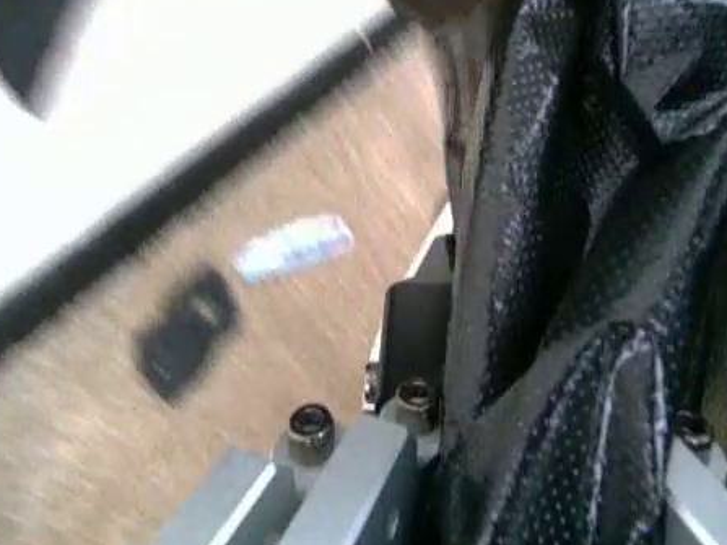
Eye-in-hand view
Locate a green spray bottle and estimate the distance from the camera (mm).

no green spray bottle in this image

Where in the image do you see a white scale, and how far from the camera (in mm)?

not in view

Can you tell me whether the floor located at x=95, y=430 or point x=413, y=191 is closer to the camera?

the floor located at x=95, y=430

